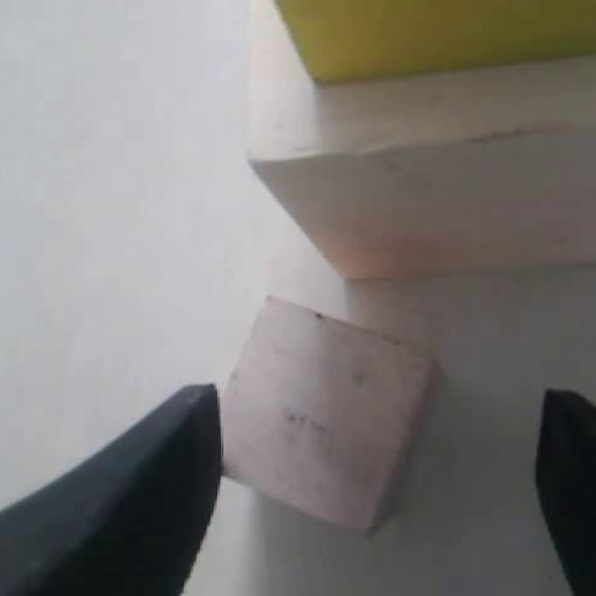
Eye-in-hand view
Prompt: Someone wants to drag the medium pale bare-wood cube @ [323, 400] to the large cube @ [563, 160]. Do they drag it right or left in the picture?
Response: right

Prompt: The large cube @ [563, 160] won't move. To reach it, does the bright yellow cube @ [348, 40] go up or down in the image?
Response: down

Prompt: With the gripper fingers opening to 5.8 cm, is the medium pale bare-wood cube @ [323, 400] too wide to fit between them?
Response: no

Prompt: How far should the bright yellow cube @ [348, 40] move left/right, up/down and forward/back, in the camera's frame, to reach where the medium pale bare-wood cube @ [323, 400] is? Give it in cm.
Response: 0.7 cm left / 6.0 cm down / 3.7 cm forward

